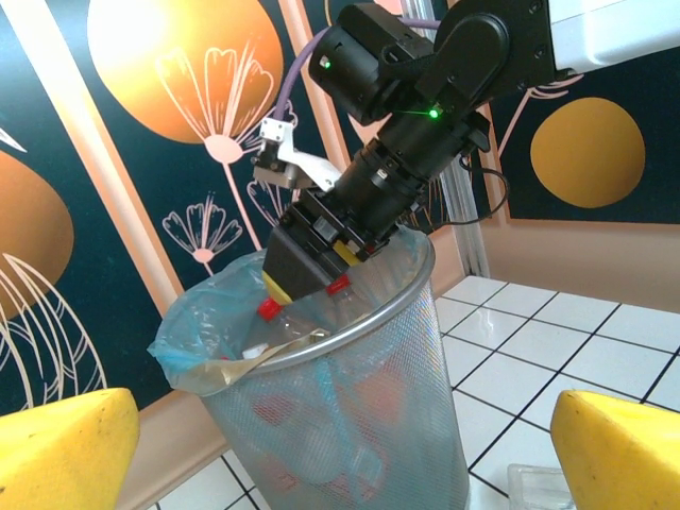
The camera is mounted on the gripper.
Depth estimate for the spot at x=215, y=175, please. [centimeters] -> The camera is 61.8cm from the spot at x=215, y=175.
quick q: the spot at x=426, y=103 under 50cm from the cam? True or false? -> true
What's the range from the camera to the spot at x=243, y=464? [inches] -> 14.0in, roughly.
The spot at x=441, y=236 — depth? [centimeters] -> Its depth is about 90.0cm.
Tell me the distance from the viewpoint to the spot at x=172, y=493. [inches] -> Estimated at 22.9in.
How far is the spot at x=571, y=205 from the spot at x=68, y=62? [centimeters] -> Just about 77.9cm.
